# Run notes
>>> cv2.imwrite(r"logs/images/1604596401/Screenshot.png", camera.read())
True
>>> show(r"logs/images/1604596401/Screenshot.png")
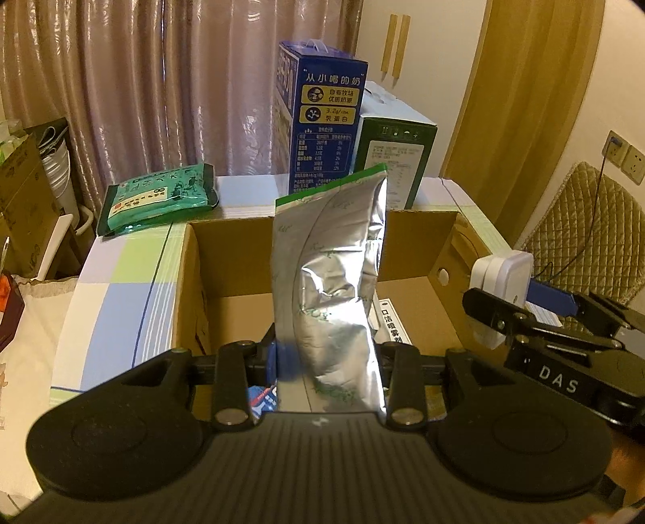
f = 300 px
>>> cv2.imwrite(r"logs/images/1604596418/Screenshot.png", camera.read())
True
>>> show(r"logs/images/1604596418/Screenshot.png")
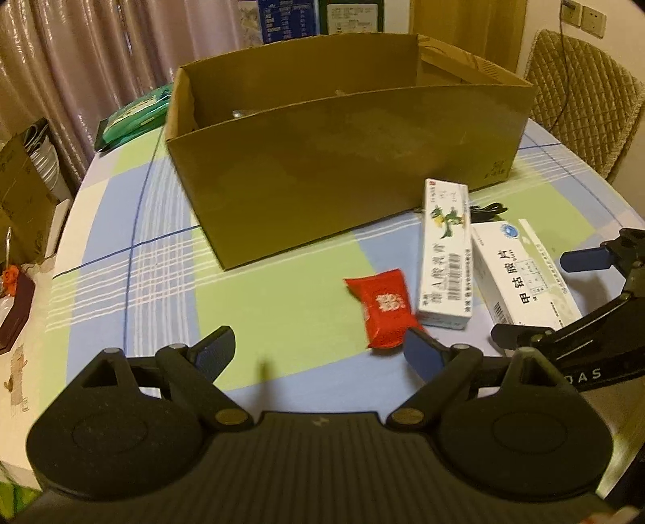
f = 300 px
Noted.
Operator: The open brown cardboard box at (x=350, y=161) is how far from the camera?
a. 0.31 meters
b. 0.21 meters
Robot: b
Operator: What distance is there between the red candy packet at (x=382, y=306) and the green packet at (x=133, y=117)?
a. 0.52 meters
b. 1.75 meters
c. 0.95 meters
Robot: a
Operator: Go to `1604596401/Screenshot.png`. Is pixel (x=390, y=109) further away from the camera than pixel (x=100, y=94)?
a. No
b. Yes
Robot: a
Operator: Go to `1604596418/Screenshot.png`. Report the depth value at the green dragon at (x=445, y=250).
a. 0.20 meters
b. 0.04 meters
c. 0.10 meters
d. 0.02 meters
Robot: a
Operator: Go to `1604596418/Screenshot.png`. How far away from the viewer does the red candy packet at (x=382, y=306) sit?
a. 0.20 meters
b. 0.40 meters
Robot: a
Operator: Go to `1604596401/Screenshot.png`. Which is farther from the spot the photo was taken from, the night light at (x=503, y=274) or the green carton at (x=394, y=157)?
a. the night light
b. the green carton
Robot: b
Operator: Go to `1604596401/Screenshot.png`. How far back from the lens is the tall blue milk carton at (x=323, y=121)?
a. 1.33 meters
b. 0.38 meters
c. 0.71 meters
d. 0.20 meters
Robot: b
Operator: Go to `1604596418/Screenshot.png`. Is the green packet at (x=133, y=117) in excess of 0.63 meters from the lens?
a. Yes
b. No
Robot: b
